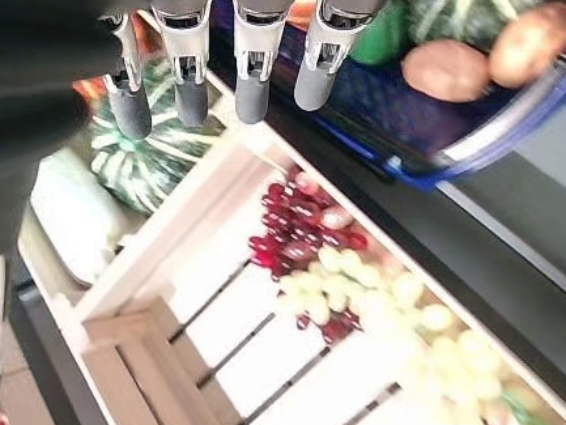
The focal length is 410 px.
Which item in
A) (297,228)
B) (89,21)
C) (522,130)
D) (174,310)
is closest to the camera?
(89,21)

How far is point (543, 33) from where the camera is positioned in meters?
0.455

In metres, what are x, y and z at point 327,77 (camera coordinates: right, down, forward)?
(0.016, -0.051, 0.162)

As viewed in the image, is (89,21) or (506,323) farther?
(506,323)

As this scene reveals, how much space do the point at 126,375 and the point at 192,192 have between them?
261mm

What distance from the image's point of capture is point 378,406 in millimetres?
501

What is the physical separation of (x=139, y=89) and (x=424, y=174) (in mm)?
343

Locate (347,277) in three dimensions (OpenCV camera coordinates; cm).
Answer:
(6.6, 7.0, 45.6)

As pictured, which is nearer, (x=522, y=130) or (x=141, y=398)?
(x=522, y=130)

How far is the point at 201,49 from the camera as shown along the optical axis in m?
0.144

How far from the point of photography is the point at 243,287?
1.898 ft

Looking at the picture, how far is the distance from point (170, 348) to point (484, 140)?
477 millimetres

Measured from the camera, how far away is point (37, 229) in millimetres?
563

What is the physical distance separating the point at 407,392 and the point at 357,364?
58 mm

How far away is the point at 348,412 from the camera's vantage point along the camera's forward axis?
0.511 m

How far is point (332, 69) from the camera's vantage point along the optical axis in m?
0.158

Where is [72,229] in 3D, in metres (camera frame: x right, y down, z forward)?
(-0.282, 0.024, 0.527)

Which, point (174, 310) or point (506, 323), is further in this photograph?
point (174, 310)

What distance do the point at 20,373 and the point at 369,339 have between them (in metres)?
0.425

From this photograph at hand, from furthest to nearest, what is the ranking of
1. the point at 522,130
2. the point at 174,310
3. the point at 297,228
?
the point at 174,310
the point at 297,228
the point at 522,130

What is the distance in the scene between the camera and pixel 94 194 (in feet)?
1.751

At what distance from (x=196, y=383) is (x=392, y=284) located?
1.080 ft

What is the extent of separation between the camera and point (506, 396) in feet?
1.452
